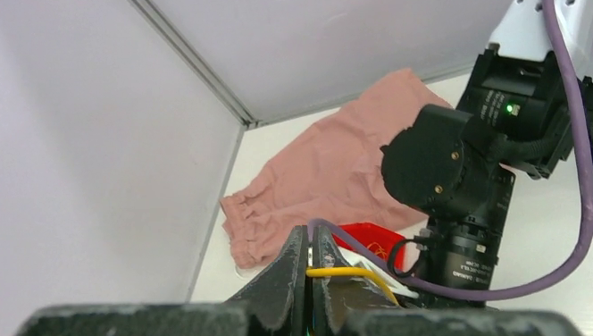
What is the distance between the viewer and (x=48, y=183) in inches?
24.84

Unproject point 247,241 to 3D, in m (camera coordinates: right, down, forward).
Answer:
(-0.089, 0.137, 0.716)

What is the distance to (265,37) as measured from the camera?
87.0cm

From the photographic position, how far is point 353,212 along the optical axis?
65.9 cm

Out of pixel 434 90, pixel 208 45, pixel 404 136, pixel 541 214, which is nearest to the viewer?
pixel 404 136

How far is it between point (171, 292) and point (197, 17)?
586 millimetres

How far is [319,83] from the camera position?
0.94 m

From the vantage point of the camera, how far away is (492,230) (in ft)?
0.89

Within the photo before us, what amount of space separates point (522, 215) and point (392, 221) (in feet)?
0.63

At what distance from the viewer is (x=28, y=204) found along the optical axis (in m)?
0.60

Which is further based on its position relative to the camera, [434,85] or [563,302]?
[434,85]

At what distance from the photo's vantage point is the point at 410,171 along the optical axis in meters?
0.24

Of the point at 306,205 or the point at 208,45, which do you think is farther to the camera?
the point at 208,45

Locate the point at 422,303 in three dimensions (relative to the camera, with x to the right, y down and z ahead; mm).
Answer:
(88, 94, 260)

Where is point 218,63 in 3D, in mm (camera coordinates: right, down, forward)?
(-188, -252, 957)

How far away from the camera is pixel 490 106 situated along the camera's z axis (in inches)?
11.21

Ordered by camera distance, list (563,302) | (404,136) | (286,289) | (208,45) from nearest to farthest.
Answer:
(286,289)
(404,136)
(563,302)
(208,45)

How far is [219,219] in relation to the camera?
88.1cm

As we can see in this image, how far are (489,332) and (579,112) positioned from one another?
285 millimetres

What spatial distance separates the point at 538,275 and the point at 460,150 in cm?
37.5

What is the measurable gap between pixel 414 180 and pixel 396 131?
0.52 metres

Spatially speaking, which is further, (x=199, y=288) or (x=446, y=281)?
(x=199, y=288)

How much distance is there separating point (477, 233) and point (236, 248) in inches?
20.45
